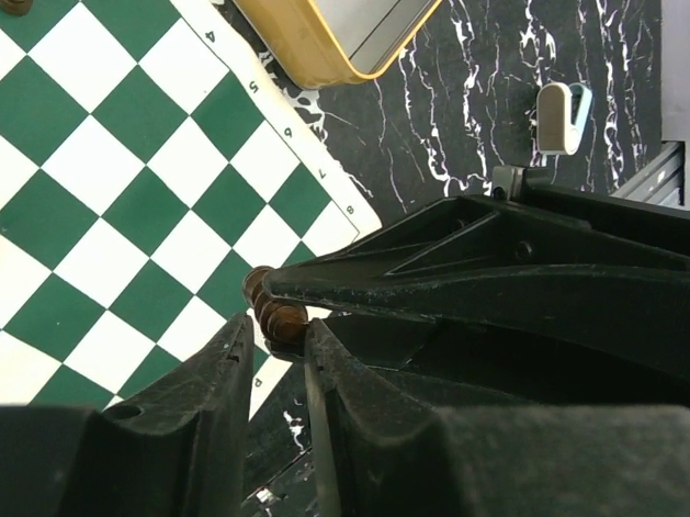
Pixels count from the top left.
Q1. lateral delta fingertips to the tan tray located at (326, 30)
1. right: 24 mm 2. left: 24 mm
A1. 1.

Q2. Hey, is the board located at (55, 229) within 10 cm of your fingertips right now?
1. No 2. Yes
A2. 1.

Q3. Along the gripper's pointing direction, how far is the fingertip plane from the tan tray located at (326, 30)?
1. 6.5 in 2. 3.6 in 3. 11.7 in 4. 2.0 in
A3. 1.

